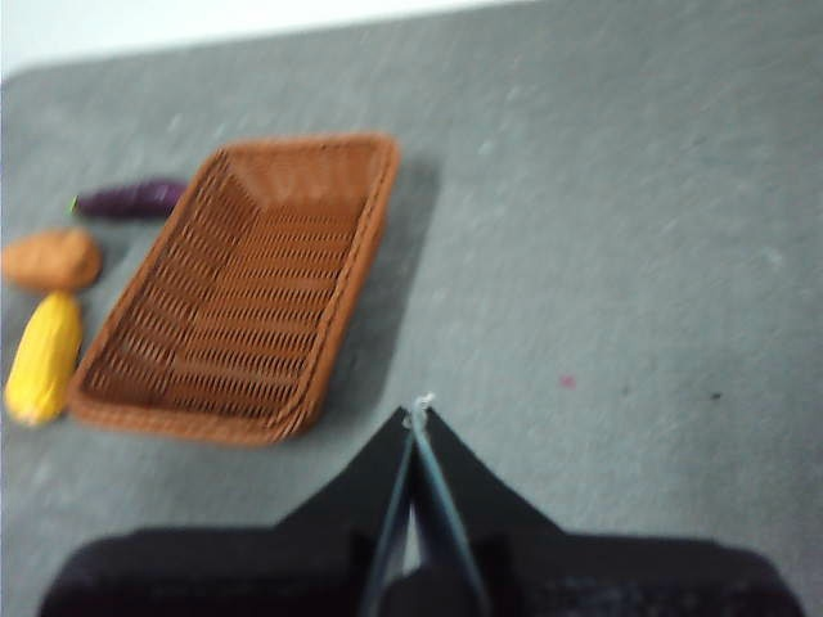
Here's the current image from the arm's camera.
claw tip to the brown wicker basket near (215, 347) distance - 14.8 in
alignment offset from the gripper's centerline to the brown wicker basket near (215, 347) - left: 6.5 in / down: 5.1 in
